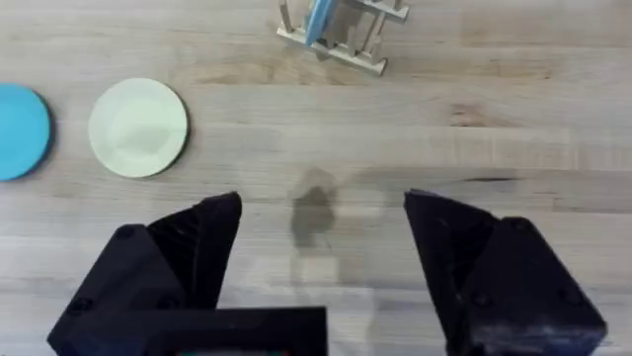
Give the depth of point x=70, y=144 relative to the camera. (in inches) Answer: I'd estimate 16.7 in.
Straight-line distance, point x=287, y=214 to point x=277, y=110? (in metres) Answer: About 0.119 m apart.
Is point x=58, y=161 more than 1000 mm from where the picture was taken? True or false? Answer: False
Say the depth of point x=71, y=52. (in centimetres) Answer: 43.3 cm or so.
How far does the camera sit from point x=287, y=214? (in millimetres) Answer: Approximately 406 mm.
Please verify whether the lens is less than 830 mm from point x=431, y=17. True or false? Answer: True
